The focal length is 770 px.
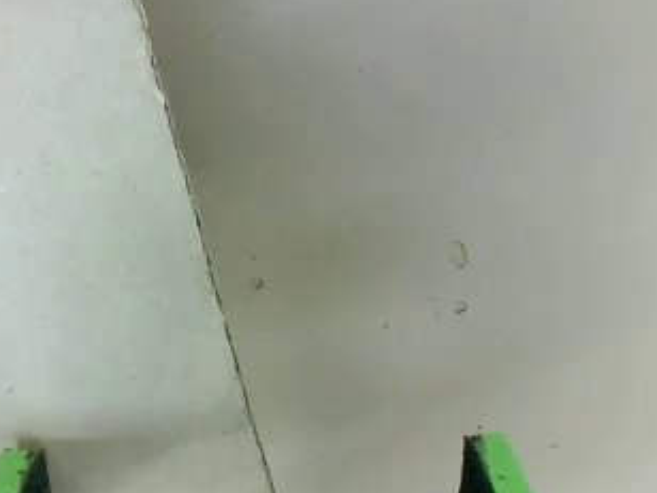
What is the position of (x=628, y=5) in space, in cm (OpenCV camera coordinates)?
(11.8, -9.2, 27.5)

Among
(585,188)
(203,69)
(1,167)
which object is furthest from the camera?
(585,188)

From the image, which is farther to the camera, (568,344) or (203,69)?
(568,344)

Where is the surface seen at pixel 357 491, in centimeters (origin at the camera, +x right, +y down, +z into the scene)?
(1.4, 10.6, 32.3)

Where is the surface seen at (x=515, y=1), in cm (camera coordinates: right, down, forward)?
(6.9, -8.8, 26.6)

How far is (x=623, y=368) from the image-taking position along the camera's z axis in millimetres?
329

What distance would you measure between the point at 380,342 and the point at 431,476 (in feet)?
0.24

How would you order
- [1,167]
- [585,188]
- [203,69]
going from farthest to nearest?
[585,188]
[203,69]
[1,167]

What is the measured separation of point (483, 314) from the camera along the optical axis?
30.5 centimetres

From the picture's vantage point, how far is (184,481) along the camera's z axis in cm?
13.7

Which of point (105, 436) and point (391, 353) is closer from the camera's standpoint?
point (105, 436)

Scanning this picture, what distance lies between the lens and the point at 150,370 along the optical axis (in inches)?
5.18

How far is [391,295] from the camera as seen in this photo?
0.29 meters

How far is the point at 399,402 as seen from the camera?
311 mm

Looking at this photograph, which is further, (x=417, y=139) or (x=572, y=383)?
(x=572, y=383)

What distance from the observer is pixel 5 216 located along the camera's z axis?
0.12 metres

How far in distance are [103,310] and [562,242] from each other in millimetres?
219

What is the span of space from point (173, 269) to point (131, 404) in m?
0.03

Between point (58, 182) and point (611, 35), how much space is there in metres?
0.23

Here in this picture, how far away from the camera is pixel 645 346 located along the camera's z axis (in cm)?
32.8

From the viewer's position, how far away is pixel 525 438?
0.33 m

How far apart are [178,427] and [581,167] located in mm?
212

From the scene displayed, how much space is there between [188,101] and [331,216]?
66 millimetres
